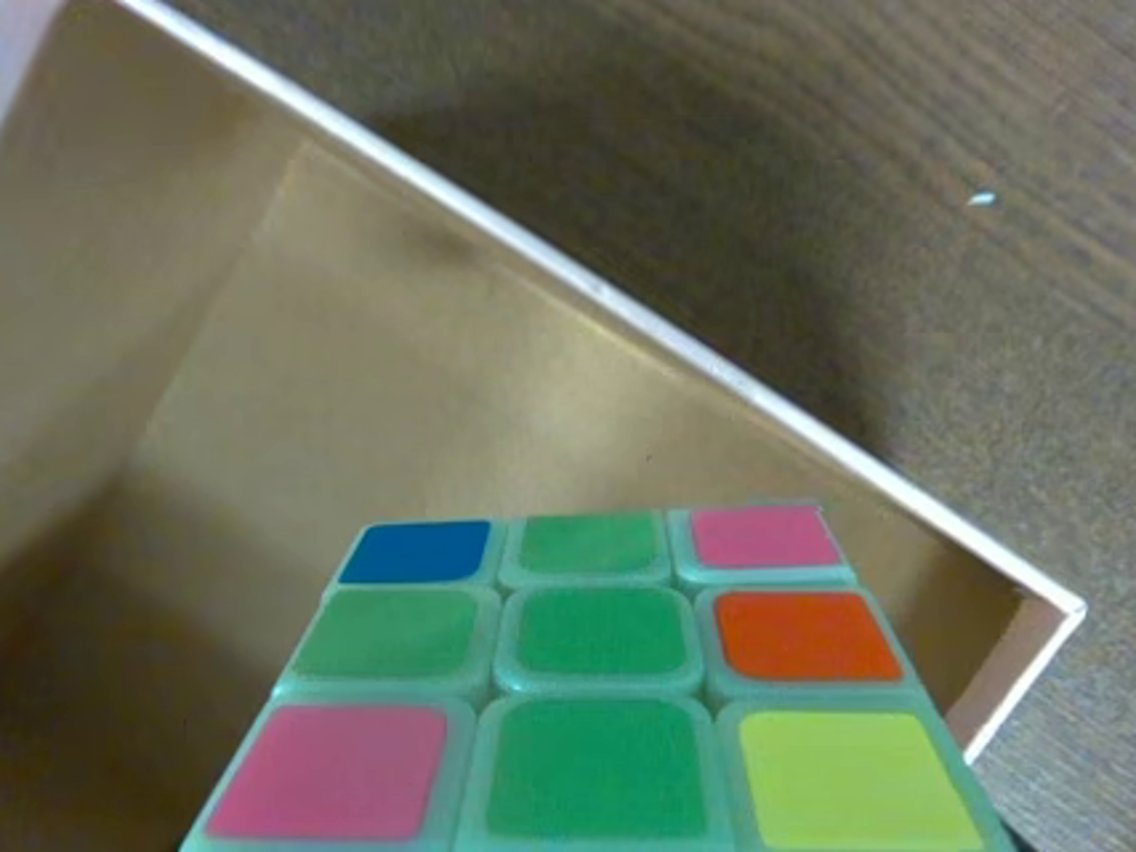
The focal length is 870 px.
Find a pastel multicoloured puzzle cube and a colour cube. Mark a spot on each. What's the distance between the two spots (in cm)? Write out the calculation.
Pastel multicoloured puzzle cube: pixel (802, 642), depth: about 7.8 cm
Colour cube: pixel (602, 824), depth: about 6.1 cm
Difference across the image: about 2.1 cm
Depth difference = 7.8 - 6.1 = 1.7 cm
Total distance = sqrt(difference across the image^2 + depth difference^2) = sqrt(2.1^2 + 1.7^2) = 2.7 cm
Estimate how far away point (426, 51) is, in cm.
22.6
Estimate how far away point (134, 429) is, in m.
0.239
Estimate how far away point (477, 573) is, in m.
0.093
